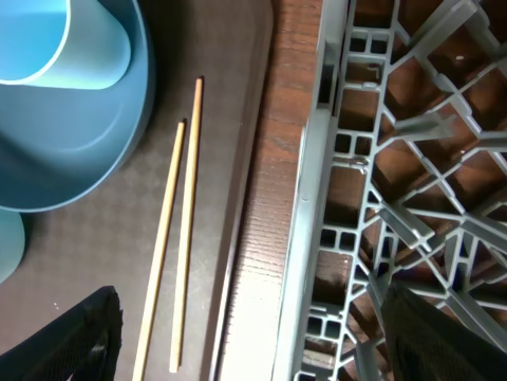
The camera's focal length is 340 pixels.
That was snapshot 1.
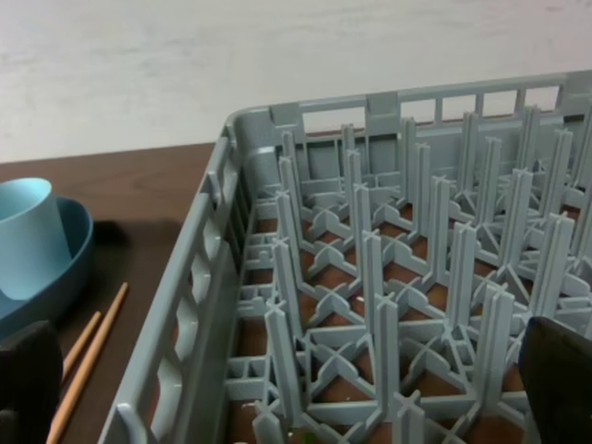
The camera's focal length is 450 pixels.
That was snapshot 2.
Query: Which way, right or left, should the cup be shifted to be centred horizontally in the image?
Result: right
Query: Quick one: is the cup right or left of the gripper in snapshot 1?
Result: left
